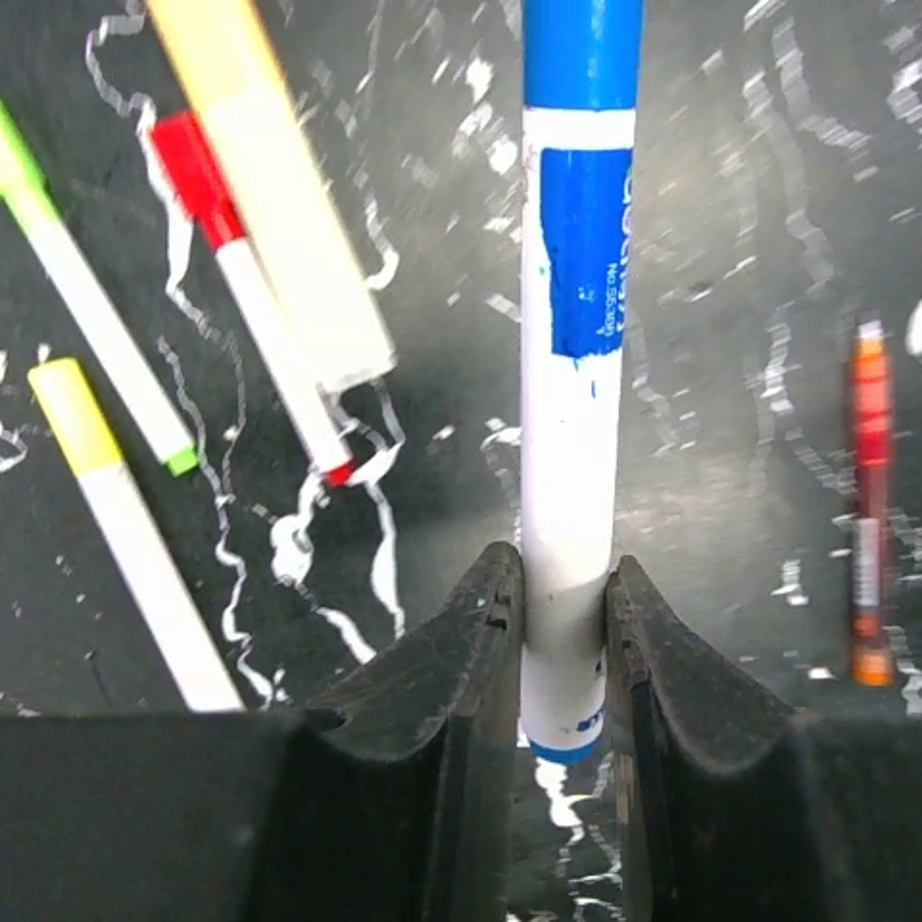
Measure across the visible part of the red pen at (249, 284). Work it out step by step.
Actual size ≈ 10.5 cm
Edge pixels: (167, 120), (347, 479)
Apparent size = √((347 − 167)² + (479 − 120)²) = 402 px
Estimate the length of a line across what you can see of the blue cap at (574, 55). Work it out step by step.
Actual size ≈ 1.4 cm
Edge pixels: (523, 55), (638, 55)
Apparent size = 638 − 523 = 115 px
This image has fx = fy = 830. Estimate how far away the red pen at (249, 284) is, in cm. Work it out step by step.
Depth = focal length × actual size / apparent size = 830 × 10.5 / 402 = 21.7 cm
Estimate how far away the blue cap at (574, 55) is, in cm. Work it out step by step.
Depth = focal length × actual size / apparent size = 830 × 1.4 / 115 = 10.1 cm
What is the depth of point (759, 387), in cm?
26.5
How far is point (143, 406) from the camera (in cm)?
22.7
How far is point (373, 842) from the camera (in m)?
0.047
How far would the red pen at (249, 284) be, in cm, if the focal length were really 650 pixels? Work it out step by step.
Depth = focal length × actual size / apparent size = 650 × 10.5 / 402 = 17.0 cm
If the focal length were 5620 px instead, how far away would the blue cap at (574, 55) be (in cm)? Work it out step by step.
Depth = focal length × actual size / apparent size = 5620 × 1.4 / 115 = 68.4 cm
